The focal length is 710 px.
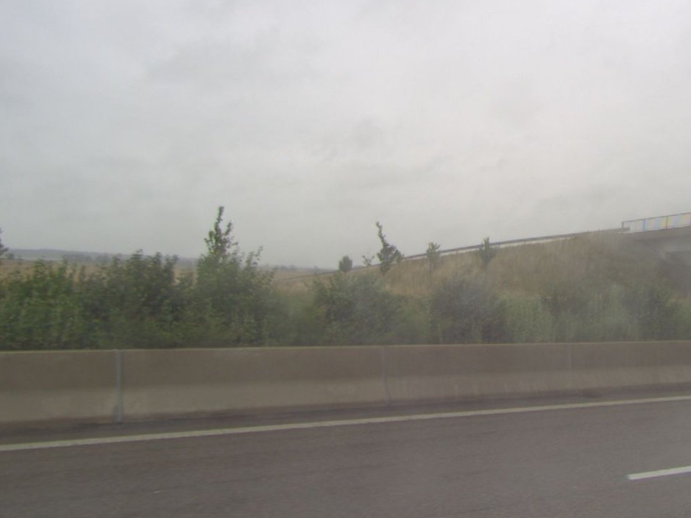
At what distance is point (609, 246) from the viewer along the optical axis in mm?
54895

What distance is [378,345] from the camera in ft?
34.1

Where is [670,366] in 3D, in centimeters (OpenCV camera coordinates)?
(607, 192, 1244)

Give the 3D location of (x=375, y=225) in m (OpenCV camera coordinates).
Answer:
(1.81, -1.83, 40.81)

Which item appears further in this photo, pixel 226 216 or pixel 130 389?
pixel 226 216

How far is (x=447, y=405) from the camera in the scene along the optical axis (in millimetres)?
10361

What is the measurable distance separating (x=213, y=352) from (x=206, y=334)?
0.28 metres

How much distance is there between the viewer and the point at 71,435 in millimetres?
7914

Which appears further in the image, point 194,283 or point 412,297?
point 412,297

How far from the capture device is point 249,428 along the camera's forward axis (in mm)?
9623

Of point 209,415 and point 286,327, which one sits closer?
point 209,415

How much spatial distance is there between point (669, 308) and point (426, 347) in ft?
19.4

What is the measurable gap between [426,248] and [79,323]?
2478 inches

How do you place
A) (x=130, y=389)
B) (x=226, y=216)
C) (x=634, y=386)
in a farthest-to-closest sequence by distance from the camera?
1. (x=226, y=216)
2. (x=634, y=386)
3. (x=130, y=389)

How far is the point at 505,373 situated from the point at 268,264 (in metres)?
4.06

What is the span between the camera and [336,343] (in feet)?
33.5

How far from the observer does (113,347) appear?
9132 millimetres

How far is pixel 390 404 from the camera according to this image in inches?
401

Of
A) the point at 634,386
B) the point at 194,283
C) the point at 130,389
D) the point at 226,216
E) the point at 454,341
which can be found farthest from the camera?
the point at 226,216

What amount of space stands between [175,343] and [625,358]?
7689mm

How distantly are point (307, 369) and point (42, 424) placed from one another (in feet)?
10.6

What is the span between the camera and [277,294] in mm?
10372

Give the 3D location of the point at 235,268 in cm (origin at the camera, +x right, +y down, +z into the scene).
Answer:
(-150, 13, 1033)
